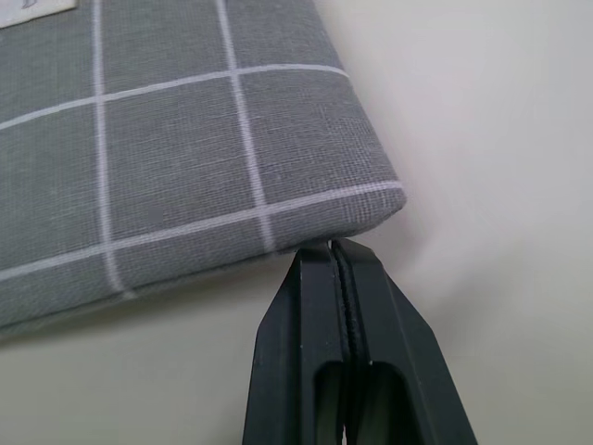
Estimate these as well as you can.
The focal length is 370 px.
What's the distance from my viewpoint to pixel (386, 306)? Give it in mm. 66 mm
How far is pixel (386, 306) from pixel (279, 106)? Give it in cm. 6.2 cm
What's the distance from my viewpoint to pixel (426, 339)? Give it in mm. 64 mm
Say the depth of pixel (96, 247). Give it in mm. 87 mm
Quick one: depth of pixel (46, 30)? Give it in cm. 11.8 cm
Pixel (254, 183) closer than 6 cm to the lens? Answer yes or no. no
